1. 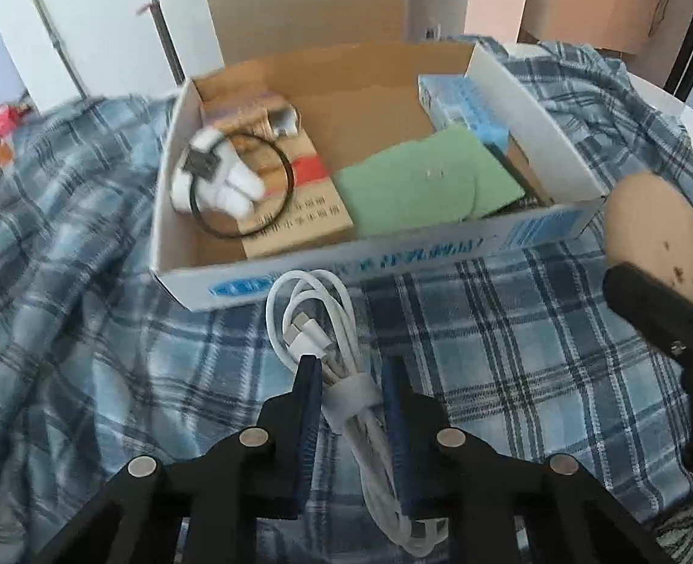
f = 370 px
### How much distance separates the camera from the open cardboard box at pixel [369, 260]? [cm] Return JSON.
{"answer_cm": 17.3}

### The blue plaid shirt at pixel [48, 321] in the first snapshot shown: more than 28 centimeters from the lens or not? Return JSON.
{"answer": false}

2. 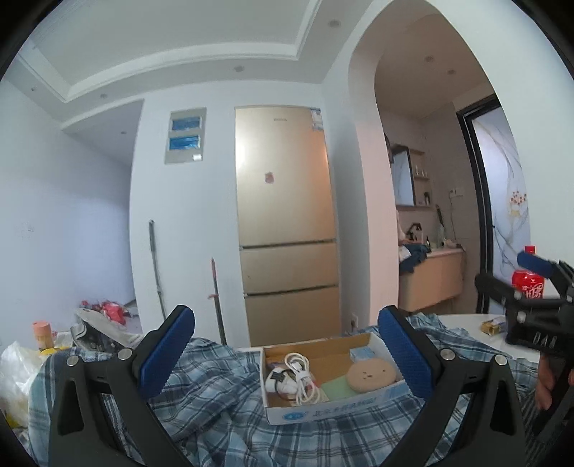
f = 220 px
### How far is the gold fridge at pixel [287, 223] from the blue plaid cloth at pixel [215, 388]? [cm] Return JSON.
{"answer_cm": 93.2}

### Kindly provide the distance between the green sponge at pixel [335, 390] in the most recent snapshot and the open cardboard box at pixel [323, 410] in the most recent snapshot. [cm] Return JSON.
{"answer_cm": 6.0}

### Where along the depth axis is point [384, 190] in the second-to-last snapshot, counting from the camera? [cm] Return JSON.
{"answer_cm": 20.3}

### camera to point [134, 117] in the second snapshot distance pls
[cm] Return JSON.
{"answer_cm": 172.5}

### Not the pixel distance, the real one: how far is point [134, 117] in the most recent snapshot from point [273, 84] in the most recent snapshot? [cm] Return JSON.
{"answer_cm": 157.9}

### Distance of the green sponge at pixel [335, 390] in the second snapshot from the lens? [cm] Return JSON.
{"answer_cm": 28.5}

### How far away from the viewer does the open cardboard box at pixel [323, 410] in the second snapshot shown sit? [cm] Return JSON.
{"answer_cm": 23.2}

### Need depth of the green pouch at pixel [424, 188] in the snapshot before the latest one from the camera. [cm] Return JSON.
{"answer_cm": 19.6}

